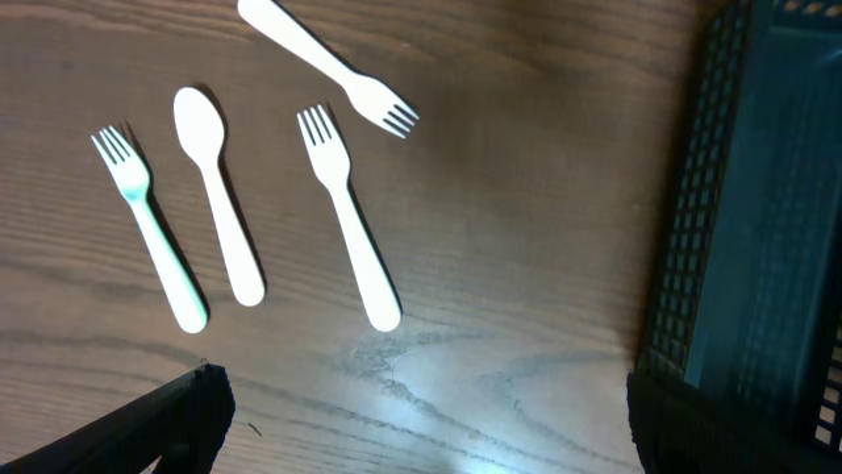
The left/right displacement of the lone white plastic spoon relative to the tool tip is 15.0 cm left.
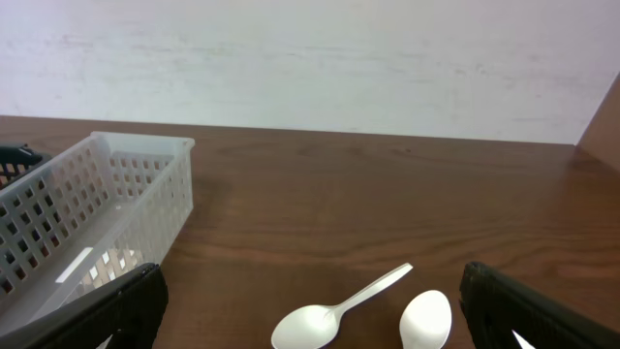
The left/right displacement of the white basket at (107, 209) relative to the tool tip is 24.5 cm left.
